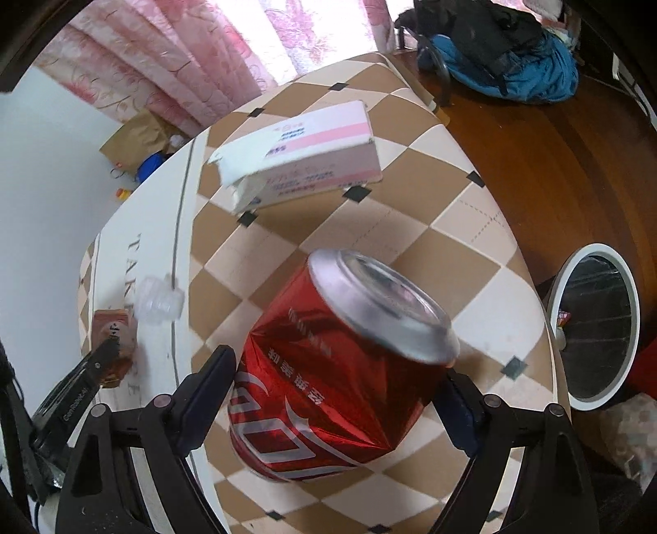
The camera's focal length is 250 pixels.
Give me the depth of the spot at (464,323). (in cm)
12.3

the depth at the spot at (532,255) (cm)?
46.3

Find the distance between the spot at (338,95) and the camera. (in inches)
6.9

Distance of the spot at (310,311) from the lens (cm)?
8.2

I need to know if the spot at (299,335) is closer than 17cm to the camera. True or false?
True.

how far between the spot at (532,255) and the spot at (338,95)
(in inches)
22.8

